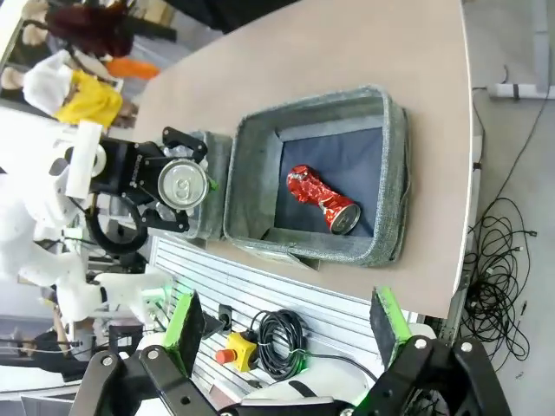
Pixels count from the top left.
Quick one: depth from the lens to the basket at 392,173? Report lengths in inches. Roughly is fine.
around 14 in
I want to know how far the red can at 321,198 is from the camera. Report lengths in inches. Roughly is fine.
around 18 in
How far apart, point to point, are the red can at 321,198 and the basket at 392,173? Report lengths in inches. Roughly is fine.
around 5 in
